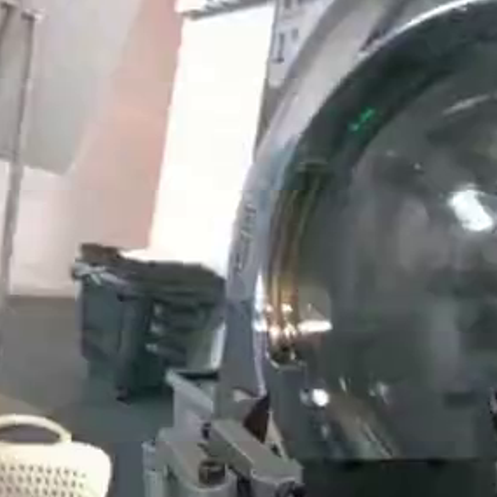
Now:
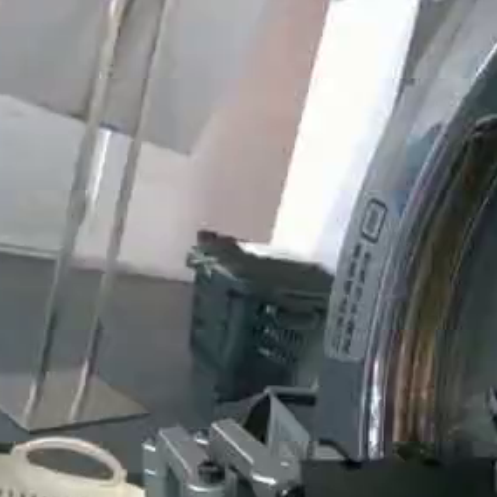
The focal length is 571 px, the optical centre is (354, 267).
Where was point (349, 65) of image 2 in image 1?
[210, 81]
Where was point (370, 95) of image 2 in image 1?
[232, 108]
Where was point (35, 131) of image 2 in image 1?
out of view
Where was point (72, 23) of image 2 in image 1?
out of view
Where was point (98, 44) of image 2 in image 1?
out of view
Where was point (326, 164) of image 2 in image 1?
[198, 172]
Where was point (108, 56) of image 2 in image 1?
out of view
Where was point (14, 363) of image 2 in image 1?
out of view
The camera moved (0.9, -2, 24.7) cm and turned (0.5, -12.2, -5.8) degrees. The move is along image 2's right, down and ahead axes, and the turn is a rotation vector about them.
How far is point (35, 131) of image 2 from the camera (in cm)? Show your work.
In image 1: out of view, so can't triangulate
Estimated depth ≈ 274.5 cm
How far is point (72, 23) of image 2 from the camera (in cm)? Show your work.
In image 1: out of view, so can't triangulate
Estimated depth ≈ 118.8 cm
